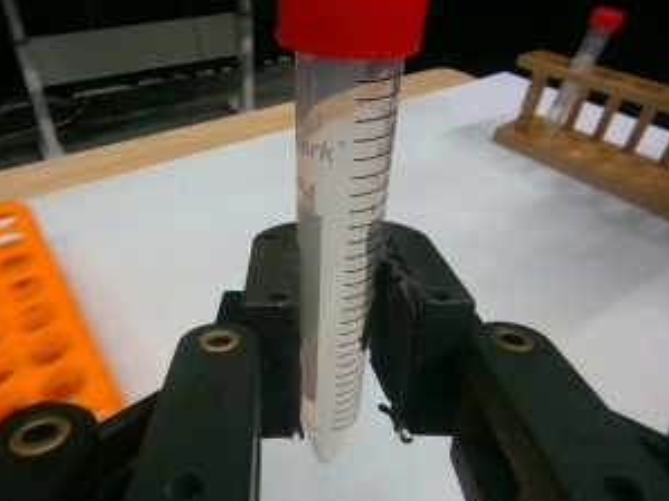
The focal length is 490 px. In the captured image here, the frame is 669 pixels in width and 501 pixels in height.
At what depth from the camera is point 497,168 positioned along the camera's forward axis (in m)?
0.462

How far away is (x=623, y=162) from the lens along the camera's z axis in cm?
45.7

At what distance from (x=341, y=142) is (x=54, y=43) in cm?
172.7

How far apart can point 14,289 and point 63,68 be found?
1.574m

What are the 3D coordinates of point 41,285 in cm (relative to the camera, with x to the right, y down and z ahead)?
(-14.5, 1.7, 22.7)

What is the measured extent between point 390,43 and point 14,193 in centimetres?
43.7

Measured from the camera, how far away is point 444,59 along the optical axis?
143.4 centimetres

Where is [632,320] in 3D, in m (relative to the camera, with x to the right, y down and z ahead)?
(0.184, 0.044, 0.318)

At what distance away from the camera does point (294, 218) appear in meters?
0.373

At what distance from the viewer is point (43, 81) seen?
1.474 metres

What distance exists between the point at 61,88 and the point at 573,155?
79.43 inches

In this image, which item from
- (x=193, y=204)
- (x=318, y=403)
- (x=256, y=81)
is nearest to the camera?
(x=318, y=403)

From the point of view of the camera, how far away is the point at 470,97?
1.960ft

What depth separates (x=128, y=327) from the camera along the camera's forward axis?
0.272 metres

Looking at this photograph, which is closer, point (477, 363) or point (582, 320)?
point (477, 363)

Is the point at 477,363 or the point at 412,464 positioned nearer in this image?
the point at 477,363

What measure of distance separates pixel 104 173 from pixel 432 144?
1.044ft

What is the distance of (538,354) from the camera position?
0.072 meters

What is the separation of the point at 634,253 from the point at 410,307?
361mm

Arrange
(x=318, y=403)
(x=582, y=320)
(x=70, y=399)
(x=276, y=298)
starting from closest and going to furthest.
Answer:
(x=276, y=298)
(x=318, y=403)
(x=70, y=399)
(x=582, y=320)

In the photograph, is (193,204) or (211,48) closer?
(193,204)

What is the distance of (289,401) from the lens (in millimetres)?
80

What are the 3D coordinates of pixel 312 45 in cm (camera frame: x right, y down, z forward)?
(-0.3, -2.7, 6.4)
